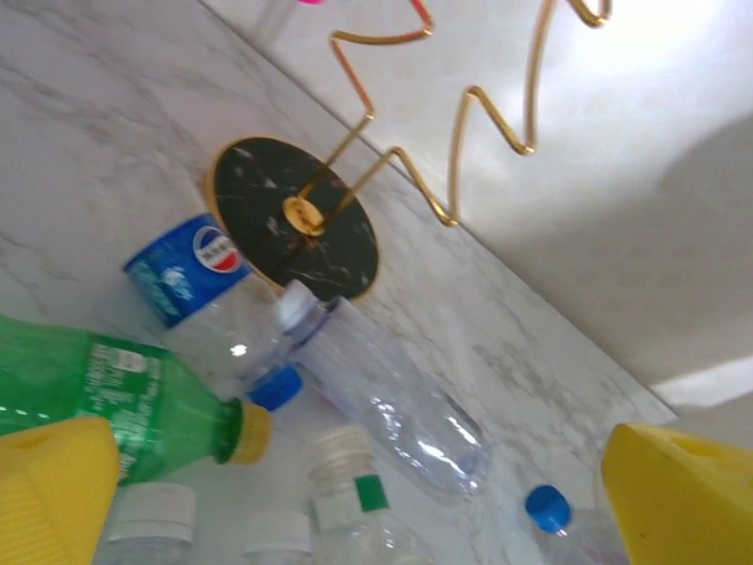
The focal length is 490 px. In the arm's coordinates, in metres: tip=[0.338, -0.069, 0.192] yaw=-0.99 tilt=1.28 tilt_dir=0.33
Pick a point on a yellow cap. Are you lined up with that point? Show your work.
Yellow cap: at (253, 434)
Where the gripper would land if it went straight down: (119, 553)
Error right in the picture ~ 0.044 m
Error up in the picture ~ 0.057 m
Picture right, in the arm's axes = (cos(yaw), sin(yaw)) = (cos(-0.99), sin(-0.99)) = (0.549, -0.836)
Picture up, in the arm's axes = (-sin(yaw), cos(yaw)) = (0.836, 0.549)
Move = error right * picture right + error up * picture up = 0.044 * (0.549, -0.836) + 0.057 * (0.836, 0.549) = (0.072, -0.005) m
Goal = tip + move = (0.338, -0.069) + (0.072, -0.005) = (0.410, -0.074) m
Length of the move = sqrt(0.072**2 + (-0.005)**2) = 0.072 m
Lined up (within 0.02 m)? 0.072 >= 0.02, so no
